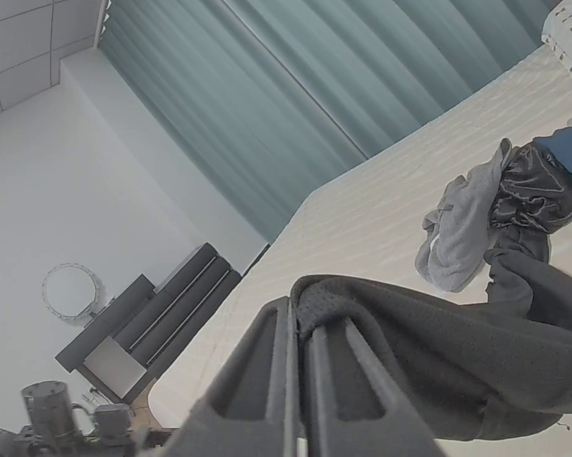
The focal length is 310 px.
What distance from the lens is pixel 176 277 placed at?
9.145 feet

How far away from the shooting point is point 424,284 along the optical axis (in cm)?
61.0

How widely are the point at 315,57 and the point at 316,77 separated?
0.130 metres

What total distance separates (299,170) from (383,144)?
2.406 feet

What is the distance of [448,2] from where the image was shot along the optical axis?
1.098 metres

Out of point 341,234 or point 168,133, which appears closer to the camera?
point 341,234

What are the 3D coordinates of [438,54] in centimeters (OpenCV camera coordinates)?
(78.3, -83.0, 130.4)

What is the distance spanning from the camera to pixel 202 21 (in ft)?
6.052

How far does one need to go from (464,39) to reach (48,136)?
11.804 feet

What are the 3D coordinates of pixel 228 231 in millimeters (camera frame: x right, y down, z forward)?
(-562, 37, 3142)

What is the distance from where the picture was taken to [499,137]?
732mm

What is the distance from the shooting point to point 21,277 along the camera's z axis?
234.2cm

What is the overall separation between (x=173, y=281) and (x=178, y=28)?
6.950 feet

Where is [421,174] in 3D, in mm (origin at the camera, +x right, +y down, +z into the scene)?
(453, -164, 986)

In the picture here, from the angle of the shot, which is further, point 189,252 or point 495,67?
point 189,252

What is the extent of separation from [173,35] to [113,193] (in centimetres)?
165.4

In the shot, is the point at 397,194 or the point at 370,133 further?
the point at 370,133

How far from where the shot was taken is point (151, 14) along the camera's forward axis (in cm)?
203.0

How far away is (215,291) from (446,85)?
2519 mm

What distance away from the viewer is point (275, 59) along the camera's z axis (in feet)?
5.911

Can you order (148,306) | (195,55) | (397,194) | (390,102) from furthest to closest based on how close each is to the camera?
(148,306) > (195,55) > (390,102) > (397,194)

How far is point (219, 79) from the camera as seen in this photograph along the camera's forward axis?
2.146 meters

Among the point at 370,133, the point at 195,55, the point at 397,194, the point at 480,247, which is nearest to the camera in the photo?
the point at 480,247
